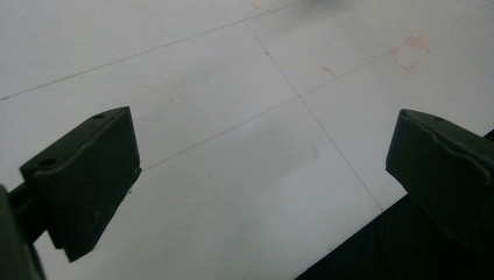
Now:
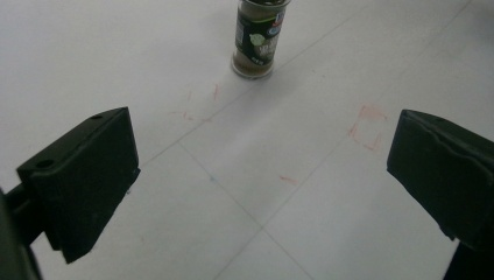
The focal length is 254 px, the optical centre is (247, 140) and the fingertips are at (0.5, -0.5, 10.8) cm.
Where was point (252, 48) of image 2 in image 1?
out of view
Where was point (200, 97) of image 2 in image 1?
out of view
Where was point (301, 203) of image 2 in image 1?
[335, 89]
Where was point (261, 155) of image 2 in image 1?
[310, 48]
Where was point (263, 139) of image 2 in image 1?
[315, 37]
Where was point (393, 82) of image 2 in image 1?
[446, 25]
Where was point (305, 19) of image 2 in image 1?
out of view
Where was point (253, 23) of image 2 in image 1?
out of view
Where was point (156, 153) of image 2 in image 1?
[225, 24]
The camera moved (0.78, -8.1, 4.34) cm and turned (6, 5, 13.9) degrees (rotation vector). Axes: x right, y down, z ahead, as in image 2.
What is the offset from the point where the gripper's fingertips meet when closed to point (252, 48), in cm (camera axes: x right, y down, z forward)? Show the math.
Match in image 1: out of view, so can't triangulate
Depth ≈ 21.3 cm
Right of the camera = (x − centre x) × depth ÷ focal length = (252 − 247) × 21.3 ÷ 254 = 0.4 cm
Down from the camera = (y − centre y) × depth ÷ focal length = (48 − 140) × 21.3 ÷ 254 = -7.7 cm
From the fingertips = (right, down, depth) − fingertips = (0.4, -7.7, 21.3) − (0.5, -0.5, 10.8) = (-0.1, -7.2, 10.5) cm
Between the fingers? no
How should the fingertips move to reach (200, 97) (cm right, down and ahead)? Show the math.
Match in image 1: out of view, so can't triangulate
Depth ≈ 22.5 cm
Right of the camera = (x − centre x) × depth ÷ focal length = (200 − 247) × 22.5 ÷ 254 = -4.2 cm
Down from the camera = (y − centre y) × depth ÷ focal length = (97 − 140) × 22.5 ÷ 254 = -3.8 cm
From the fingertips = (right, down, depth) − fingertips = (-4.2, -3.8, 22.5) − (0.5, -0.5, 10.8) = (-4.7, -3.3, 11.7) cm
Between the fingers? no
